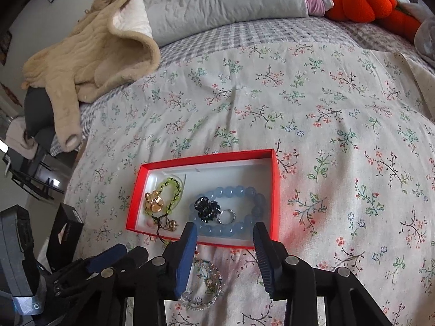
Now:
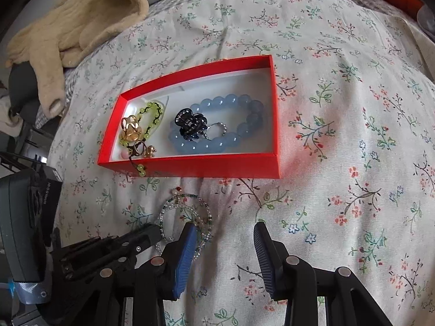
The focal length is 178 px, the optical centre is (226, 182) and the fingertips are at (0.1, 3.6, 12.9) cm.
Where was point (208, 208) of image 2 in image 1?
[219, 272]
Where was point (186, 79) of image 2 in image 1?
[201, 163]
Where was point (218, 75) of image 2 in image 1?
[228, 163]
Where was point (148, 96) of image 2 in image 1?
[168, 170]
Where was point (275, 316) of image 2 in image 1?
out of view
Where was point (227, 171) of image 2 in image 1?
[236, 245]
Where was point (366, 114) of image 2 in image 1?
[358, 184]
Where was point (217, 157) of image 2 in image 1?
[228, 240]
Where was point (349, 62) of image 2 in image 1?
[347, 127]
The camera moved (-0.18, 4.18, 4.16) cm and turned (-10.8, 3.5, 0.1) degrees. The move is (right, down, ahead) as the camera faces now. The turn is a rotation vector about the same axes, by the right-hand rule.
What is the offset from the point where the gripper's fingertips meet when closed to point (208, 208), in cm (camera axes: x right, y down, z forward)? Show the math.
In image 1: (219, 272)
Lens distortion: too large to triangulate
Depth by eye: about 16.4 cm
Right of the camera = (x - centre x) * depth / focal length = (208 - 226) * 16.4 / 178 = -1.7 cm
Down from the camera = (y - centre y) * depth / focal length = (208 - 182) * 16.4 / 178 = 2.4 cm
From the fingertips = (right, down, depth) - fingertips = (-1.7, 2.4, 16.4) - (0.1, 3.6, 12.9) = (-1.8, -1.2, 3.5) cm
Would closing now pinch that exact spot? no
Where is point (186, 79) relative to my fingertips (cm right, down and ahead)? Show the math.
In image 1: (201, 163)
Lens distortion: too large to triangulate
Depth by eye: about 15.3 cm
Right of the camera: about -3.9 cm
Down from the camera: about -10.2 cm
From the fingertips = (right, down, depth) - fingertips = (-3.9, -10.2, 15.3) - (0.1, 3.6, 12.9) = (-4.0, -13.8, 2.4) cm
Would closing now pinch that exact spot? no
